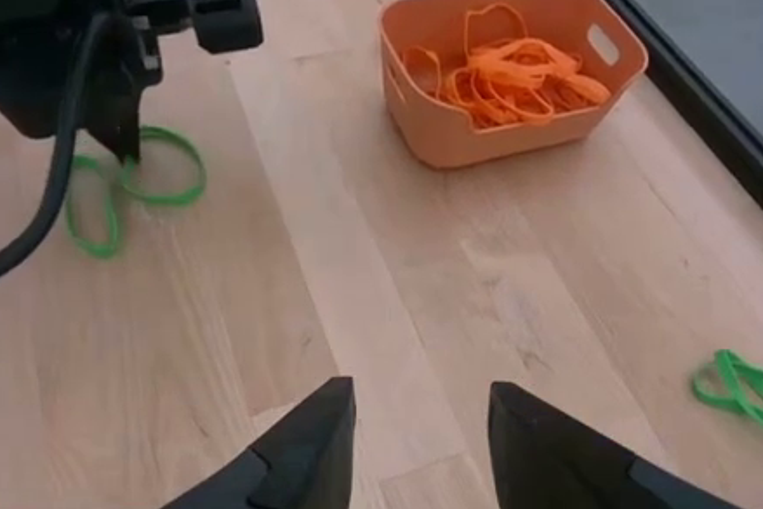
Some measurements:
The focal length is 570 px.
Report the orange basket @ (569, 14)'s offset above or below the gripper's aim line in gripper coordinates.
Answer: It's 4.1 inches up.
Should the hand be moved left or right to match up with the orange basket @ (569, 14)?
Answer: My answer: right.
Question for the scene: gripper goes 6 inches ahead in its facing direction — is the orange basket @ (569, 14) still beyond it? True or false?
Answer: True
